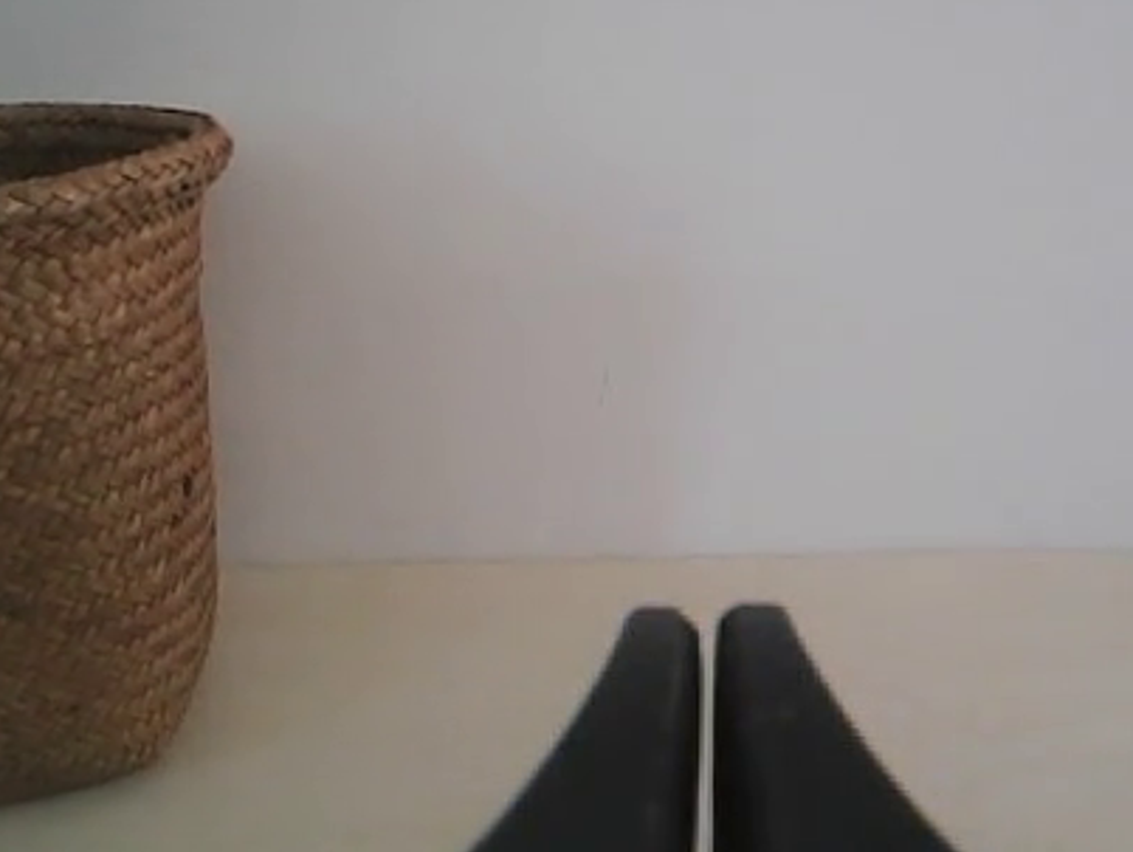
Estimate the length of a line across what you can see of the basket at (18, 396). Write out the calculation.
Real size ≈ 29.5 cm
Edge pixels: (29, 105), (29, 796)
Apparent size = 796 - 105 = 691 px
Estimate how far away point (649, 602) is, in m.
0.66
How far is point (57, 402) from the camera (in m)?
0.48
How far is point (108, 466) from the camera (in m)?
0.50
